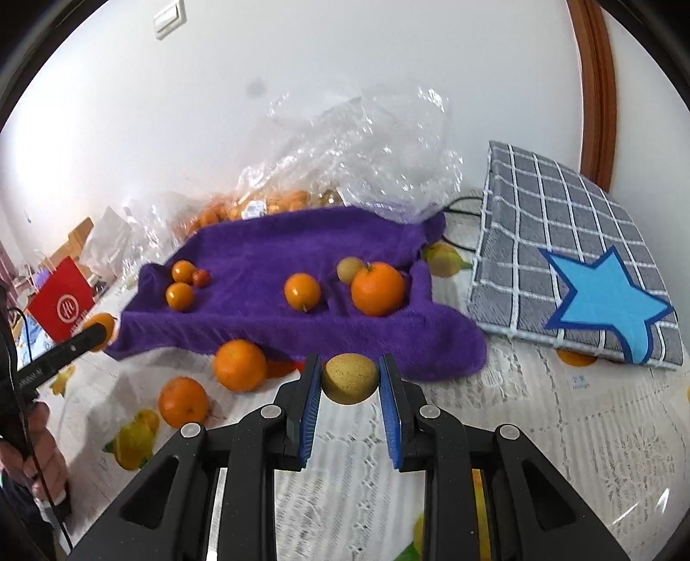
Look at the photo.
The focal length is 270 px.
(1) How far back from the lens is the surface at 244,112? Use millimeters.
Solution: 396
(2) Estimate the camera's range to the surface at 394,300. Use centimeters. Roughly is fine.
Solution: 19
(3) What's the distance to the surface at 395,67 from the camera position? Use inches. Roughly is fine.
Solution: 12
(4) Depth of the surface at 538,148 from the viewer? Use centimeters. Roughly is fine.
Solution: 35
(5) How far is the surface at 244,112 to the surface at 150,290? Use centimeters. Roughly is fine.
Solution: 37
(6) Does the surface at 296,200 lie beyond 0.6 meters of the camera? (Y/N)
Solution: N.
